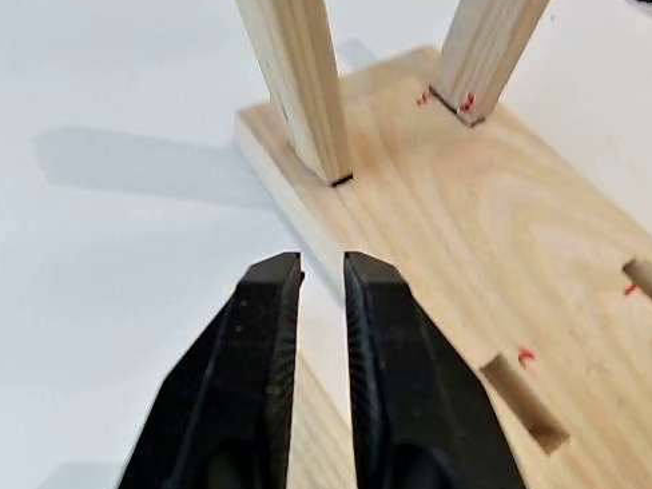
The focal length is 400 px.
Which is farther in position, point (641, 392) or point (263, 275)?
point (641, 392)

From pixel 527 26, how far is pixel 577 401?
164 mm

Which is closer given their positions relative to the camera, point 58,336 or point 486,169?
point 58,336

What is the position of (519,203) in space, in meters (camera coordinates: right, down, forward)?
(0.094, -0.020, 0.197)

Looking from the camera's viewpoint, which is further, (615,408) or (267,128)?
(267,128)

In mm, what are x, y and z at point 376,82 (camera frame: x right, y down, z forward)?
(28, -92, 231)

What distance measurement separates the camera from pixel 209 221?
205mm

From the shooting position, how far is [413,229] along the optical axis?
0.18m

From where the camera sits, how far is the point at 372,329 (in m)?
0.07

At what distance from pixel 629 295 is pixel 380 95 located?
0.15 meters

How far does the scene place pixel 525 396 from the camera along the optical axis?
15.2cm

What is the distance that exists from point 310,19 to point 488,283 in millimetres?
123

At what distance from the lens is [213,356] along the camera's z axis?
0.212 ft

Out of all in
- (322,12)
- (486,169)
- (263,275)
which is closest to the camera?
(263,275)

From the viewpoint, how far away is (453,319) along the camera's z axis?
0.16 metres

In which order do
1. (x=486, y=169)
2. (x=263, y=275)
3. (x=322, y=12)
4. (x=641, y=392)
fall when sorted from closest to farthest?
(x=263, y=275) < (x=322, y=12) < (x=641, y=392) < (x=486, y=169)

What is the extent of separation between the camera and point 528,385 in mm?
152

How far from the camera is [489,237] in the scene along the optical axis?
0.19 meters

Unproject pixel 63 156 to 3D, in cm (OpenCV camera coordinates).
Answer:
(-13.9, -4.6, 21.6)

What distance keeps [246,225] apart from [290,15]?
0.343 feet

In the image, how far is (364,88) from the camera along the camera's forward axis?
0.748 ft

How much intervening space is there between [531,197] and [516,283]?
5.1 cm

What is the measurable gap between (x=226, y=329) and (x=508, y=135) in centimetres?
20.3
